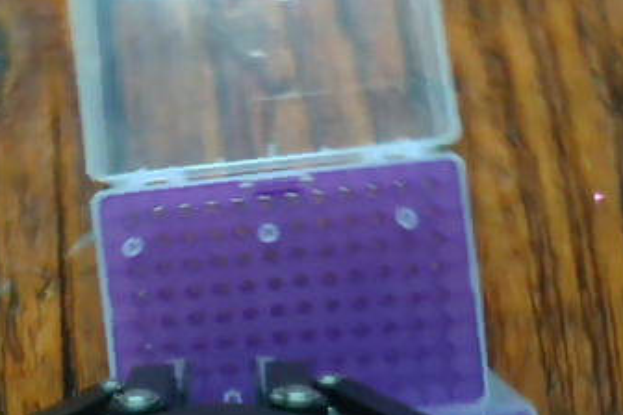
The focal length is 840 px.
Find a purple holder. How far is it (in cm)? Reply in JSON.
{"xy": [308, 265], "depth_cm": 27.0}
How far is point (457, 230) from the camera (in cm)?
27.0
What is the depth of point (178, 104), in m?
0.315
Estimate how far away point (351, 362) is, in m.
0.271
